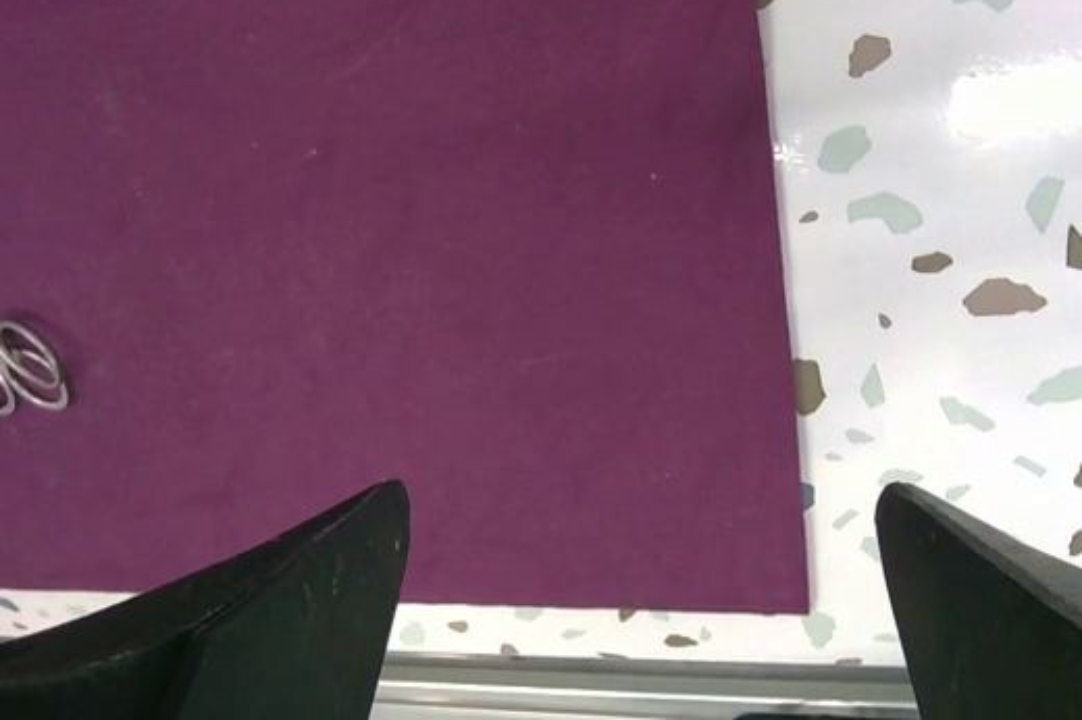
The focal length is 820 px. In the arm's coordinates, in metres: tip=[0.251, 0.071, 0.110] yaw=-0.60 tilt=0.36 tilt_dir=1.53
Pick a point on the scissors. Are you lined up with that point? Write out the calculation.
Scissors: at (11, 365)
Spot straight below the gripper: (714, 272)
Offset right in the image ≈ -0.265 m
Offset up in the image ≈ -0.059 m
Image right, in the arm's axes = (cos(yaw), sin(yaw)) = (cos(-0.60), sin(-0.60)) = (0.825, -0.565)
Image up, in the arm's axes = (-sin(yaw), cos(yaw)) = (0.565, 0.825)
Move = offset right × image right + offset up × image up = -0.265 × (0.825, -0.565) + (-0.059) × (0.565, 0.825) = (-0.252, 0.101) m
New position = tip + move = (0.251, 0.071) + (-0.252, 0.101) = (-0.001, 0.172) m
Length of the move = √((-0.252)² + 0.101²) = 0.271 m
Lined up (within 0.02 m)? 0.271 ≥ 0.02, so no
